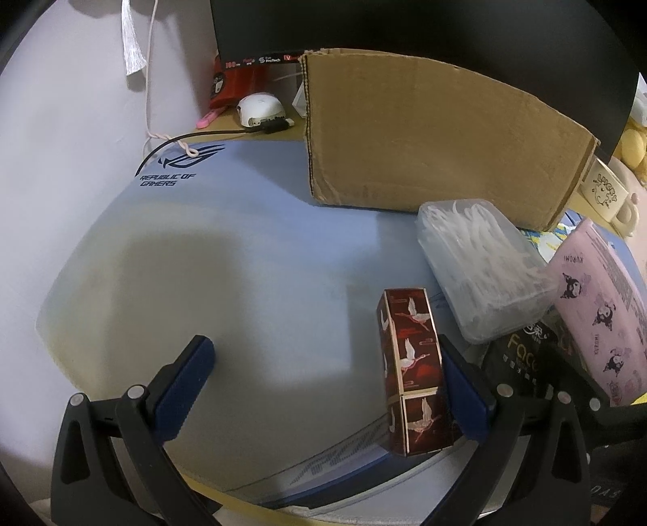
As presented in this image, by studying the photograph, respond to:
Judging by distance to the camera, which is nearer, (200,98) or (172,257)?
(172,257)

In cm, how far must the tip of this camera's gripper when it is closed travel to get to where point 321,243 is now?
5.5

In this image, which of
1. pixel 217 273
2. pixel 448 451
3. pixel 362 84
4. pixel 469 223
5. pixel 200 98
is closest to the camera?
pixel 448 451

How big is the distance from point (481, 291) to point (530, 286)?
29 mm

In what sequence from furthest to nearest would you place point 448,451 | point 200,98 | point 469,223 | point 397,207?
point 200,98 → point 397,207 → point 469,223 → point 448,451

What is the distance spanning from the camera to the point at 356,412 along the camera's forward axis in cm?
9.6

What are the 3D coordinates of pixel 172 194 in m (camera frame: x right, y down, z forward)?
(-0.138, -0.067, 0.198)

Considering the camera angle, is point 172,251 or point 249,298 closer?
point 249,298

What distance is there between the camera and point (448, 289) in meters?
0.115

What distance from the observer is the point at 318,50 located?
94 millimetres

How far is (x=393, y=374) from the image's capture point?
0.090 metres

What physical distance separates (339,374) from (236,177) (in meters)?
0.185

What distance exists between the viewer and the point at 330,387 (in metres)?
0.104

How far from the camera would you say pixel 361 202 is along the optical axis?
0.542 feet

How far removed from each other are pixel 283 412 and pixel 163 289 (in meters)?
0.104

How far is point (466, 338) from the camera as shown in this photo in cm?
9.8

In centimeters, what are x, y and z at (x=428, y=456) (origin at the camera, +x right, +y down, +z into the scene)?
(4.9, 8.5, 7.9)

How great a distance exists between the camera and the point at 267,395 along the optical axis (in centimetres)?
10.0

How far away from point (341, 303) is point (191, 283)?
0.091 m

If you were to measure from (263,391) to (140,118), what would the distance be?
14.48 inches

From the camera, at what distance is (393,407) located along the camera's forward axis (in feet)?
0.280

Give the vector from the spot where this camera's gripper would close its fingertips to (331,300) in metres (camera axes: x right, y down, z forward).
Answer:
(0.006, -0.016, 0.001)

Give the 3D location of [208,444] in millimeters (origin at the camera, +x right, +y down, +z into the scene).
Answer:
(-51, 81, 84)

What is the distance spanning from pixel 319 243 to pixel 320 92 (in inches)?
3.57

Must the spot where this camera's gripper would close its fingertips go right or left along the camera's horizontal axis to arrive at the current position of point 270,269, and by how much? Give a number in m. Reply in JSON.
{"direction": "left", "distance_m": 0.028}

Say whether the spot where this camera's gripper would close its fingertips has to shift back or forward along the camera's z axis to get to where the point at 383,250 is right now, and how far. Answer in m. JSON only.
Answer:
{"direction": "forward", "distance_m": 0.021}

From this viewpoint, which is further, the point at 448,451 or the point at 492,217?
the point at 492,217
